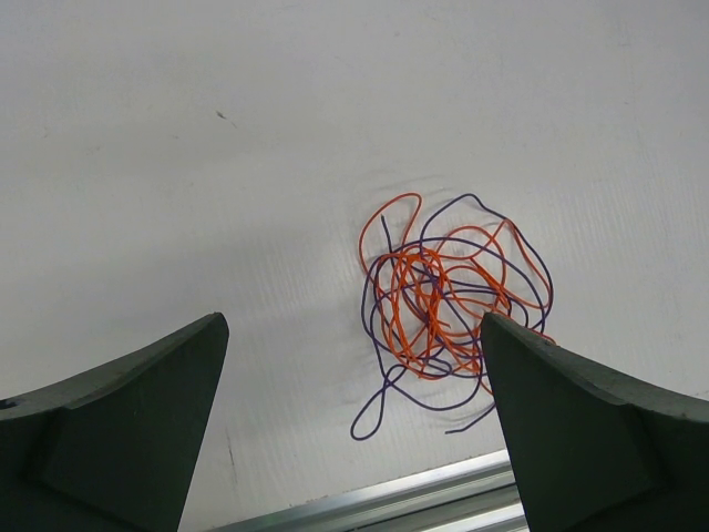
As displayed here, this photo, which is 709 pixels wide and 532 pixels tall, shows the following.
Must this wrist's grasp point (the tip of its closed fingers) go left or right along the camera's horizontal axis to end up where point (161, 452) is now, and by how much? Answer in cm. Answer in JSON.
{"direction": "left", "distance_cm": 4.1}

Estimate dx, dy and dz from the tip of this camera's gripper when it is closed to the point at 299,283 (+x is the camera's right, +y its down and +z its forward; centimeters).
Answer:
(-2.7, -1.3, 14.6)

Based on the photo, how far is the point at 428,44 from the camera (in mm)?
301

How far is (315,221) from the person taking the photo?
0.296 meters

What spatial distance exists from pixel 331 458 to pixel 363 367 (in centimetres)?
6.7

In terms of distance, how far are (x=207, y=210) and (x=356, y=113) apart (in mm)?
122

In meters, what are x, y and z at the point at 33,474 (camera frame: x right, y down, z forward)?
(-0.044, 0.029, 0.063)

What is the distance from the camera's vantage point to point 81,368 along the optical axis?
0.286 metres

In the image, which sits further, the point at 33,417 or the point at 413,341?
the point at 413,341

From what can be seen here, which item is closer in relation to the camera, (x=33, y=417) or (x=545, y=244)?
(x=33, y=417)

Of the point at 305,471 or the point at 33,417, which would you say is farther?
the point at 305,471

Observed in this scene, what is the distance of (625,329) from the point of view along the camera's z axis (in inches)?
12.16

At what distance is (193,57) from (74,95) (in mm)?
82

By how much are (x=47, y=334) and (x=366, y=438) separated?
0.223 meters

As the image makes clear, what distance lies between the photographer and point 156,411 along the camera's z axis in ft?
0.326

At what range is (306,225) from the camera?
29.5 centimetres

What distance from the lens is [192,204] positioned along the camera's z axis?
11.46 inches

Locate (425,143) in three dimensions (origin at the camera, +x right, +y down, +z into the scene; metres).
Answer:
(0.059, -0.093, 0.300)

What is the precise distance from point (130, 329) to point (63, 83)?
0.170 m

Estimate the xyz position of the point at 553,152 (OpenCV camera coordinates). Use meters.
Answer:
(0.154, -0.090, 0.305)

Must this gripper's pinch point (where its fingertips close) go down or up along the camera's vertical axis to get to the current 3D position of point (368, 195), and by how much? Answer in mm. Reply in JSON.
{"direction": "up", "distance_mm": 73}

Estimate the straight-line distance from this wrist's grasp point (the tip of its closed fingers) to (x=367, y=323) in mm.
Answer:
151

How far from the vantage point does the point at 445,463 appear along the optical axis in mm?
304

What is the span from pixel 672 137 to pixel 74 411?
1.303ft

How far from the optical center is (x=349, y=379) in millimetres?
298
